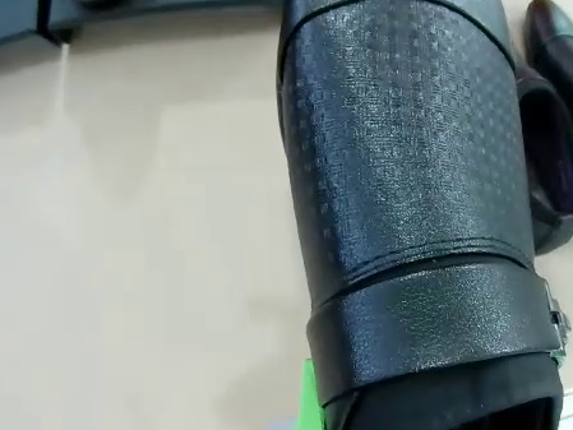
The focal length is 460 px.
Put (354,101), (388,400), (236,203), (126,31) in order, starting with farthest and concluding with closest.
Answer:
(126,31), (236,203), (354,101), (388,400)

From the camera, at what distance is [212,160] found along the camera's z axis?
0.389m

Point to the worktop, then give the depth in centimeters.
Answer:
(111, 237), 37.2 centimeters

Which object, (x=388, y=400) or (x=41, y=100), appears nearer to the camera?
(x=388, y=400)

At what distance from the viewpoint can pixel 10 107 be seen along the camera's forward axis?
395mm

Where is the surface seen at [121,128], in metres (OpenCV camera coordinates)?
(-0.147, -0.079, 0.393)

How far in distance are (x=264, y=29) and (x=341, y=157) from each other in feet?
1.163

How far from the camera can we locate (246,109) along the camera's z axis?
0.400m

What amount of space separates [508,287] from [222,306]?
0.297 meters

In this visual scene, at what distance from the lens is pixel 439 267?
91 mm

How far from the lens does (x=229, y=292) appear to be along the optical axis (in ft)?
1.201

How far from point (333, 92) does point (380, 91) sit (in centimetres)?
1.2

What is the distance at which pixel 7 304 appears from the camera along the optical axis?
0.356 m

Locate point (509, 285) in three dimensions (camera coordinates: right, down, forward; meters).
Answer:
(0.047, 0.014, 0.090)

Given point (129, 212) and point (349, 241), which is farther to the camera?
point (129, 212)

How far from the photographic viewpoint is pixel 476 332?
0.084 meters

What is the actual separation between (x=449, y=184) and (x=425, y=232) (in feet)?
0.043

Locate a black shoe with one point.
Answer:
[405, 161]

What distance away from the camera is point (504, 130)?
109 mm
